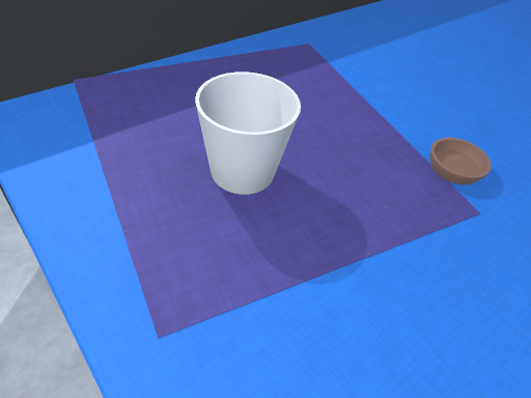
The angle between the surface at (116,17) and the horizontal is 90 deg.
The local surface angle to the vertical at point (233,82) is 10 deg.
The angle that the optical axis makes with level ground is 47 deg.
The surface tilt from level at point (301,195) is 0 deg.
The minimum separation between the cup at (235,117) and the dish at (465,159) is 155 mm.
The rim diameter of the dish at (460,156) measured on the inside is 53 mm.
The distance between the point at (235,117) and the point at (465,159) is 243 mm.
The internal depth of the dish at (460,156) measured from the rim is 11 mm.
